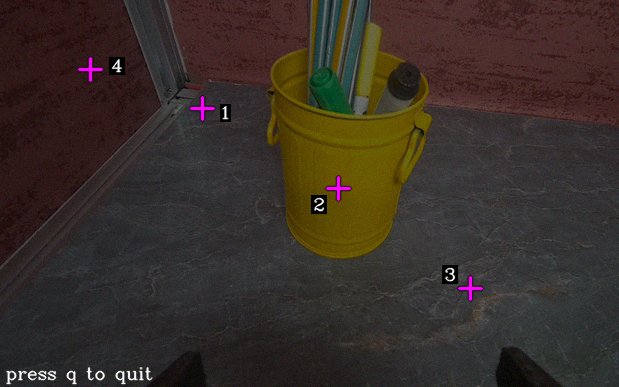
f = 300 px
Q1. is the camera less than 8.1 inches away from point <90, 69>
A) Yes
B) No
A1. B) No

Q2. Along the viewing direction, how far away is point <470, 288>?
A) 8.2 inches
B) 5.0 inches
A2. A) 8.2 inches

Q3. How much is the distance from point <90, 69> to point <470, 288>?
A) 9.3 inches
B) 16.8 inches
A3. B) 16.8 inches

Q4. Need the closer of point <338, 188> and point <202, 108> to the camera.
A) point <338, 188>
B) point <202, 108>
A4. A) point <338, 188>

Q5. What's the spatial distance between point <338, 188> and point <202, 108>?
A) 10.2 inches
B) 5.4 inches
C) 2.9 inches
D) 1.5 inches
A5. A) 10.2 inches

